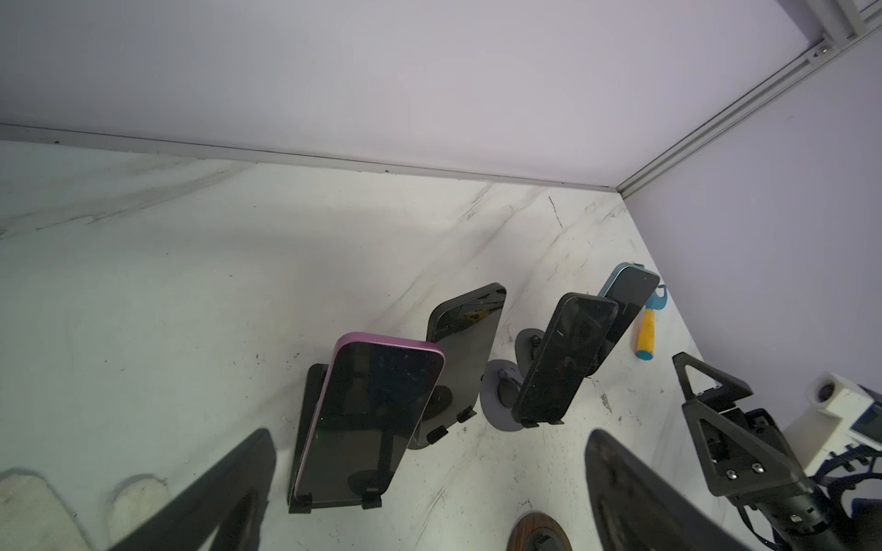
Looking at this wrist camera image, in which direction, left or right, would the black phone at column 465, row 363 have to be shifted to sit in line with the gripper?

left

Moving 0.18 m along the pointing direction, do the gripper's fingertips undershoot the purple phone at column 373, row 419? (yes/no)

No

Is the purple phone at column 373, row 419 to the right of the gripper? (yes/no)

No

